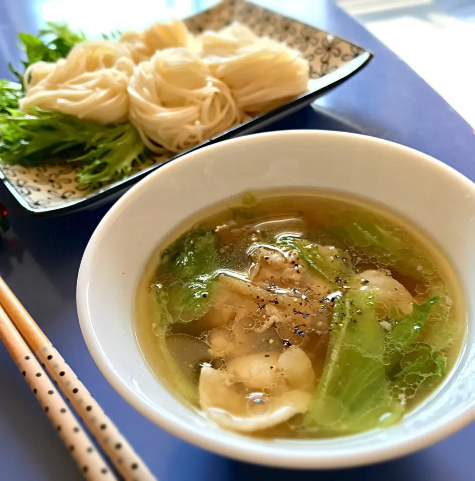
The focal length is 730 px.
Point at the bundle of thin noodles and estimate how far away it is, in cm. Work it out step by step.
Location: (178, 101)
Endpoints: (131, 78), (229, 126)
Size in pixels = √((229 - 131)² + (126 - 78)²) = 109 px
Real size ≈ 5.4 cm
Depth = focal length · real size / size in pixels = 730 · 5.4 / 109 = 36.2 cm
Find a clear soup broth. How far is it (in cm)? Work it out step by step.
Location: (299, 315)
Endpoints: (139, 310), (465, 320)
Size in pixels = √((465 - 139)² + (320 - 310)²) = 326 px
Real size ≈ 11.5 cm
Depth = focal length · real size / size in pixels = 730 · 11.5 / 326 = 25.8 cm
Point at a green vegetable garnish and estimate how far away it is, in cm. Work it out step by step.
Location: (370, 366)
Endpoints: (332, 432), (428, 299)
Size in pixels = √((428 - 332)² + (432 - 299)²) = 164 px
Real size ≈ 5.3 cm
Depth = focal length · real size / size in pixels = 730 · 5.3 / 164 = 23.6 cm
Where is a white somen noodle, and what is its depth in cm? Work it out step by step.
Location: (83, 83)
Endpoints: (26, 90), (130, 76)
Size in pixels = √((130 - 26)² + (90 - 76)²) = 105 px
Real size ≈ 5.3 cm
Depth = focal length · real size / size in pixels = 730 · 5.3 / 105 = 36.8 cm
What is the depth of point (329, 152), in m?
0.27
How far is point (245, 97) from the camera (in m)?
0.36
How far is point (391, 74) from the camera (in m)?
0.39
